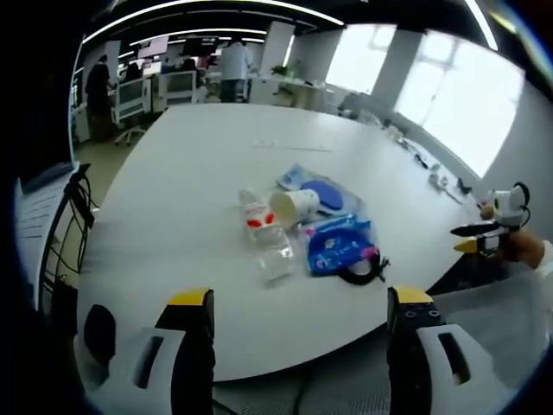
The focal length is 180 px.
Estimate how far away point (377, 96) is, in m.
2.375
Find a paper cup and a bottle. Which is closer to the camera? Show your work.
Paper cup: at (290, 207), depth ≈ 30.6 cm
Bottle: at (271, 245), depth ≈ 27.4 cm
Compare the depths: 27.4 < 30.6
Closer: bottle
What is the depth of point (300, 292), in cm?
26.8
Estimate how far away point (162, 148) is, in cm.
44.7
